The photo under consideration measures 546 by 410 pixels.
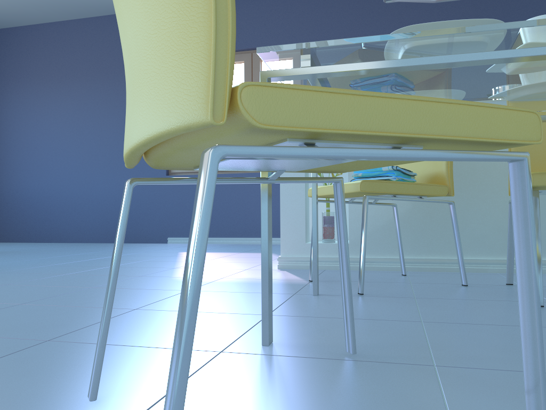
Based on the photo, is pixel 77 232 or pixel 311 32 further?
pixel 77 232

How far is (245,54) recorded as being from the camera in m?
4.84

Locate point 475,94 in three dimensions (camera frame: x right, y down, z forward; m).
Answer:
(0.54, -0.29, 1.25)

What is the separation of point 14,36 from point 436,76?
579 centimetres

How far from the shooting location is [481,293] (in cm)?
156

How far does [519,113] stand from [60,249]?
167 inches

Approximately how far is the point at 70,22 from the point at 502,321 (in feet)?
18.2

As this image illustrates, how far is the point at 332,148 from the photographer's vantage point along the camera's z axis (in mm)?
427

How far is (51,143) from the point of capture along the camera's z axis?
210 inches

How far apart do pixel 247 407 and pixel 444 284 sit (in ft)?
4.37

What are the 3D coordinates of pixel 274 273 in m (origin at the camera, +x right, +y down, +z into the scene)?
(0.01, 0.32, 2.21)

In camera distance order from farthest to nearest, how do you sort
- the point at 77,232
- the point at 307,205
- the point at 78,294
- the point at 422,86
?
the point at 77,232
the point at 307,205
the point at 78,294
the point at 422,86

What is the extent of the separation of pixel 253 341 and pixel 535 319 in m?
0.57

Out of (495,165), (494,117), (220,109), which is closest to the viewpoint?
(220,109)

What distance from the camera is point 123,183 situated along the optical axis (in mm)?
5094

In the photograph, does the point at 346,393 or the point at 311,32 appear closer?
the point at 346,393

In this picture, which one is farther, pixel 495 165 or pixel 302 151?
pixel 495 165

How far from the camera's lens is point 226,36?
39cm

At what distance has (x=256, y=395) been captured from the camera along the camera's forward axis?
0.68 meters

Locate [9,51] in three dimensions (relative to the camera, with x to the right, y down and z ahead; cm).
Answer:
(-306, -178, 550)

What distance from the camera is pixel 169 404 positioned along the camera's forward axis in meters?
0.36

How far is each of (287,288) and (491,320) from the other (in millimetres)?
744

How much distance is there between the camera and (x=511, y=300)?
1431 mm
